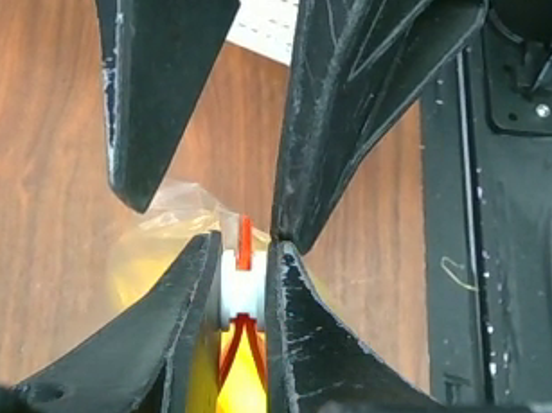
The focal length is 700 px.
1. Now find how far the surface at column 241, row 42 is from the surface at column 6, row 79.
A straight line from the surface at column 6, row 79 to the surface at column 241, row 42 would be 0.159 metres long.
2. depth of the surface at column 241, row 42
The surface at column 241, row 42 sits 0.472 metres from the camera.
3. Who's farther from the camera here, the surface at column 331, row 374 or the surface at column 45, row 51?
Of the surface at column 331, row 374 and the surface at column 45, row 51, the camera is farther from the surface at column 45, row 51.
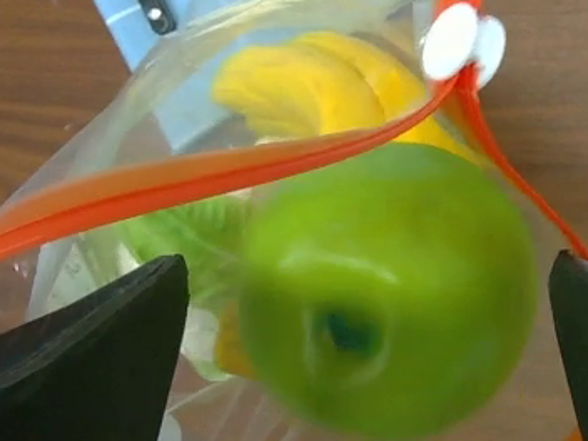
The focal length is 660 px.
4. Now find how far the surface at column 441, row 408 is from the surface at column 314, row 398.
A straight line from the surface at column 314, row 398 to the surface at column 441, row 408 would be 0.034 metres long.
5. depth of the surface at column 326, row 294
The surface at column 326, row 294 sits 0.170 metres from the camera.
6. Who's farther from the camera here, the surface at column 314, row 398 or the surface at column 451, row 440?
Of the surface at column 314, row 398 and the surface at column 451, row 440, the camera is farther from the surface at column 451, row 440.
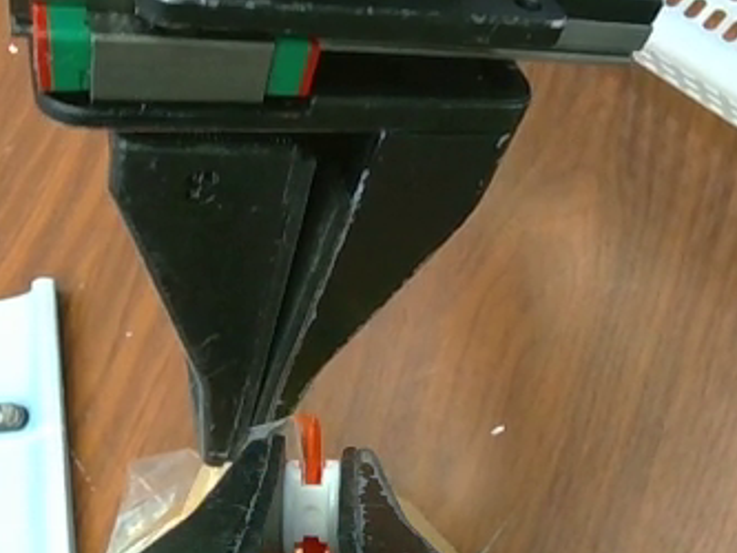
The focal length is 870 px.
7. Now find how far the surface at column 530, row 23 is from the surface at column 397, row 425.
A straight line from the surface at column 397, row 425 to the surface at column 530, row 23 would be 0.262 metres long.
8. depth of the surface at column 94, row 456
The surface at column 94, row 456 sits 0.383 metres from the camera.
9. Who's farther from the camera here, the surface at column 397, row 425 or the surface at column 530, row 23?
Of the surface at column 397, row 425 and the surface at column 530, row 23, the camera is farther from the surface at column 397, row 425.
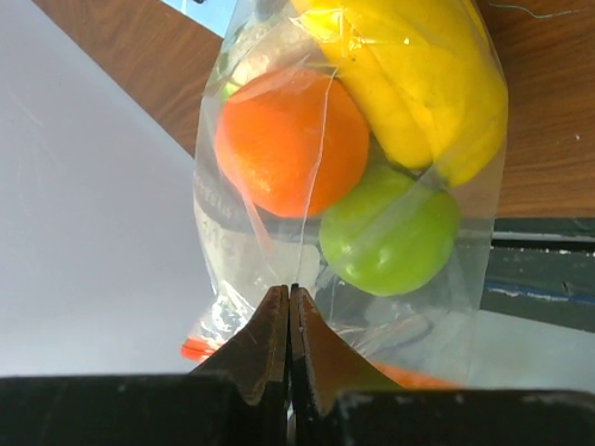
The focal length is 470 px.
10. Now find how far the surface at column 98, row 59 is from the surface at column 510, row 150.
A straight line from the surface at column 510, row 150 to the surface at column 98, row 59 would be 0.595 metres long.
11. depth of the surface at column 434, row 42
The surface at column 434, row 42 sits 0.198 metres from the camera.
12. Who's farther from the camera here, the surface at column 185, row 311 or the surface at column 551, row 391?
Of the surface at column 185, row 311 and the surface at column 551, row 391, the camera is farther from the surface at column 185, row 311.
